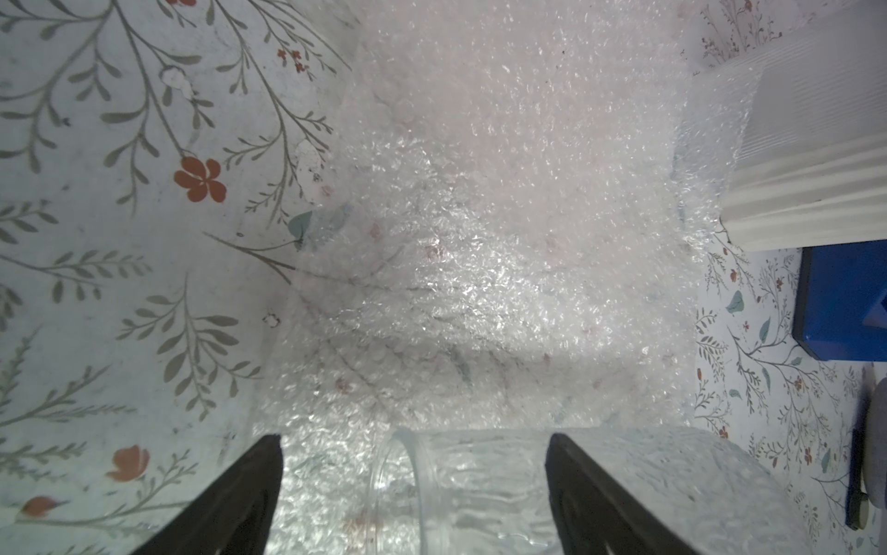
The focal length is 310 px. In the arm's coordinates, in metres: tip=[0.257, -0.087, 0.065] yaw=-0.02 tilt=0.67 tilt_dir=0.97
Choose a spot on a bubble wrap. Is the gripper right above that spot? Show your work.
Bubble wrap: pixel (497, 280)
Going straight down, the gripper lands at: (378, 397)
Gap right in the picture ≈ 0.068 m
Gap up in the picture ≈ 0.053 m
Picture right, in the arm's axes = (cos(yaw), sin(yaw)) = (cos(-0.02), sin(-0.02)) = (1.000, -0.020)
Picture up, in the arm's axes = (-sin(yaw), cos(yaw)) = (0.020, 1.000)
Move = gap right · picture right + gap up · picture up = 0.068 · (1.000, -0.020) + 0.053 · (0.020, 1.000) = (0.069, 0.052) m
Target = tip + move = (0.257, -0.087) + (0.069, 0.052) = (0.326, -0.035) m
Distance to move = √(0.069² + 0.052²) = 0.086 m
Lined up (within 0.02 m)? 0.086 ≥ 0.02, so no
